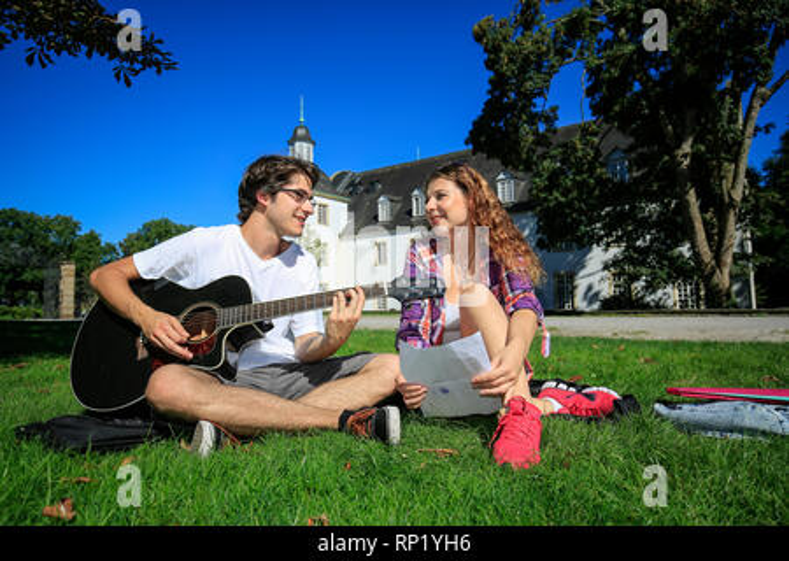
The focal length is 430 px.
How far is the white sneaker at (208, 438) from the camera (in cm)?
205.7
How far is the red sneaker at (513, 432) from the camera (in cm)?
194.3
